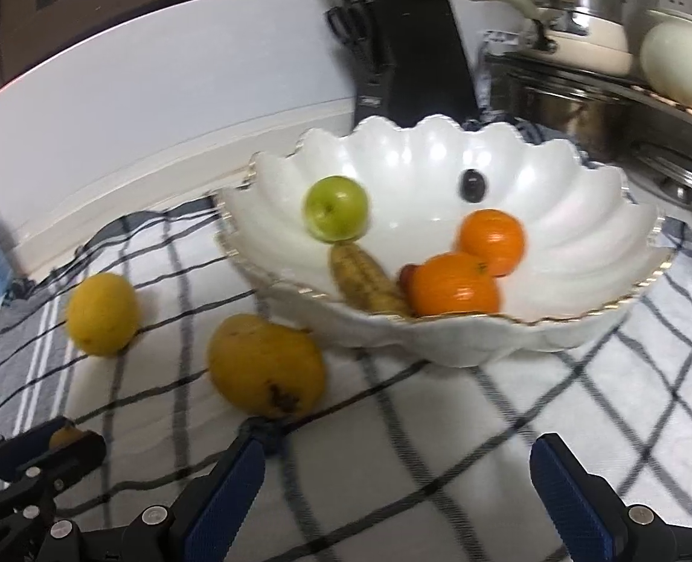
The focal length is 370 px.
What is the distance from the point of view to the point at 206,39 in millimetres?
367

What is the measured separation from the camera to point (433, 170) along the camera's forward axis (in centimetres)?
33.0

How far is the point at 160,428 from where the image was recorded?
17.6 cm

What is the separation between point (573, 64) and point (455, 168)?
0.271 meters

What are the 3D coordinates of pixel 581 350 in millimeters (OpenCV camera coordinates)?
(135, 37, 181)

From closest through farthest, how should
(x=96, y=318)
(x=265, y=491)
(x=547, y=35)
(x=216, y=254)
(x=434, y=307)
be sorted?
(x=265, y=491)
(x=434, y=307)
(x=96, y=318)
(x=216, y=254)
(x=547, y=35)

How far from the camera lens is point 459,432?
6.11 inches

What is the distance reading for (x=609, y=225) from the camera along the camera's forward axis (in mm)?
216

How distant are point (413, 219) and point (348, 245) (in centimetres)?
9.8

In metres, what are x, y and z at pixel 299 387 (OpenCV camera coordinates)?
(-0.020, 0.045, 0.154)

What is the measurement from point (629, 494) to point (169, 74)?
22.08 inches

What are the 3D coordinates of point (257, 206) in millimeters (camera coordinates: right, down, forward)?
(-62, -53, 252)

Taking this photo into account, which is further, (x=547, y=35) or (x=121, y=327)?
(x=547, y=35)

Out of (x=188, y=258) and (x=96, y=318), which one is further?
(x=188, y=258)

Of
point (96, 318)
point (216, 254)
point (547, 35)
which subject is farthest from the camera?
point (547, 35)

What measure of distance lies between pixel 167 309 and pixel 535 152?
1.087 feet

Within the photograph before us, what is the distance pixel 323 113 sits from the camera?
1.592 ft

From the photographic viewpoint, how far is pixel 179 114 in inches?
16.06

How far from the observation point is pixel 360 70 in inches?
16.56

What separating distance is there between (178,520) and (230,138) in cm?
46.6

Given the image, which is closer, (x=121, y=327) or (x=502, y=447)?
(x=502, y=447)

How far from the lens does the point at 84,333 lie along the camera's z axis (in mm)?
198

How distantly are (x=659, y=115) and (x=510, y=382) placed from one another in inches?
22.19
